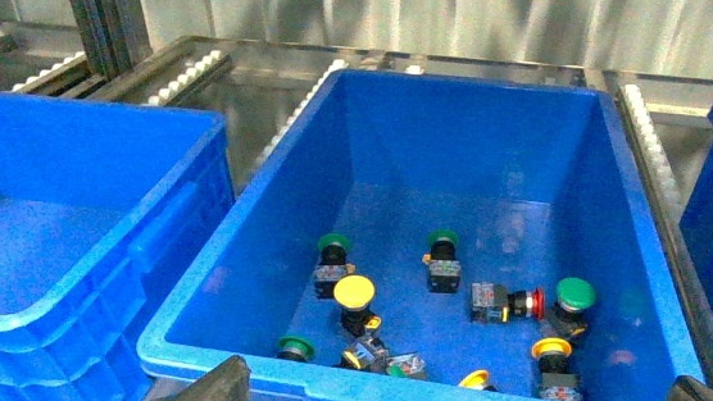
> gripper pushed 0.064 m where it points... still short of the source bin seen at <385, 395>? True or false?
True
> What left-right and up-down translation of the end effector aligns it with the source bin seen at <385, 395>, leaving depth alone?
Left by 0.023 m and down by 0.146 m
